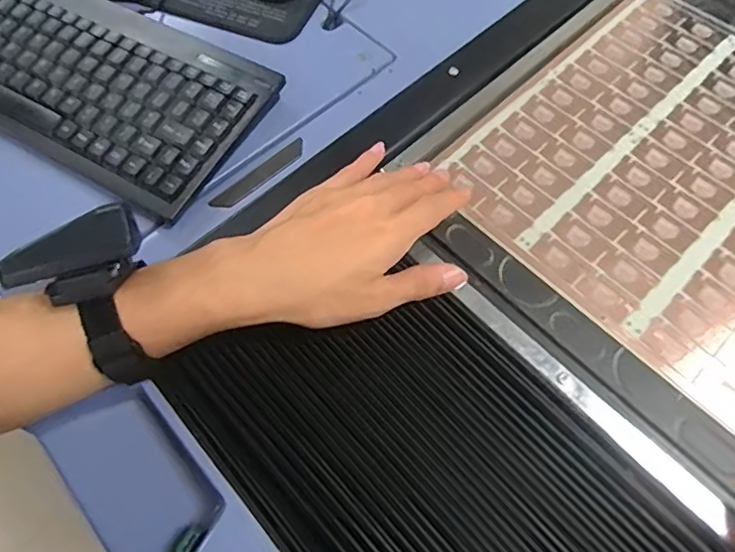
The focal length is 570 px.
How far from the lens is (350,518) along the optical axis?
1.197ft

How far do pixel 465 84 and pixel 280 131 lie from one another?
0.157 m

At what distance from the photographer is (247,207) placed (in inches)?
15.91

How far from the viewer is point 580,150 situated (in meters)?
0.434

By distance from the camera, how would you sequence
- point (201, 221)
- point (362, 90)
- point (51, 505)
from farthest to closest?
point (51, 505) → point (362, 90) → point (201, 221)

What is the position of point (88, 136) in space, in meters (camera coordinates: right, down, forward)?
(-0.209, -0.104, 0.404)

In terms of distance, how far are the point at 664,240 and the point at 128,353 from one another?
13.86 inches

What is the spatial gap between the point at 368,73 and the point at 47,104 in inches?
10.09

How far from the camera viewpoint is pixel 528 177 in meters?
0.424

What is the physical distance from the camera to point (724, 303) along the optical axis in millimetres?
386

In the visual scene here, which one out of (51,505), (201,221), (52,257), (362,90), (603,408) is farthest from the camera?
(51,505)

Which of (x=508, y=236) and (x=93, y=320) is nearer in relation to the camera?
(x=93, y=320)

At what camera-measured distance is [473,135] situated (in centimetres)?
43.7

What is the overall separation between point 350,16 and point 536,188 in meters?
0.229

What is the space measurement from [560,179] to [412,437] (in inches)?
8.38

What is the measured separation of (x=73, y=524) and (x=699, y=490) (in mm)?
1267

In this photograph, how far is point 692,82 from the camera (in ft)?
1.515

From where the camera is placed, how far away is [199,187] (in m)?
0.400

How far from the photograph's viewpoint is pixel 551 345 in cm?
37.0

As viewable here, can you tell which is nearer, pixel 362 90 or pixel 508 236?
pixel 508 236

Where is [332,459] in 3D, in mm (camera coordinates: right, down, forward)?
(-23, 113, 366)

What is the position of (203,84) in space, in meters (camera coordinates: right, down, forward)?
(-0.126, -0.146, 0.417)

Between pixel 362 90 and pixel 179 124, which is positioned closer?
pixel 179 124
